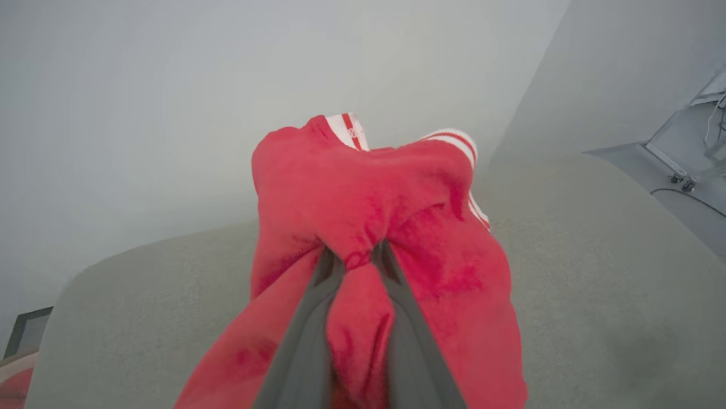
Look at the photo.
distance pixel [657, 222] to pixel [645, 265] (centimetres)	12.8
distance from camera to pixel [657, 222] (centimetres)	48.9
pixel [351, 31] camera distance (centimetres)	42.6
